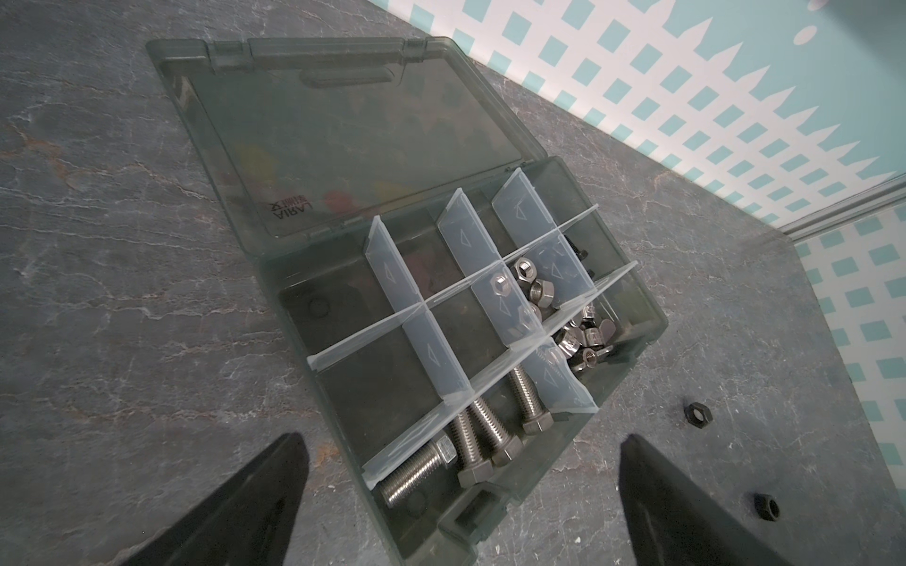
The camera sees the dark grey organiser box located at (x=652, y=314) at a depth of 31.8 centimeters.
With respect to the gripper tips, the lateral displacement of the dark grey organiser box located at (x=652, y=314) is 19.7 centimeters to the right.
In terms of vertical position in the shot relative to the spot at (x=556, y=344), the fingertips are further down.
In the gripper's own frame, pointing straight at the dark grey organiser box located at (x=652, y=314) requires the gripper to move down.
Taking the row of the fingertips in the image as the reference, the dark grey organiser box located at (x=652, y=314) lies above it.
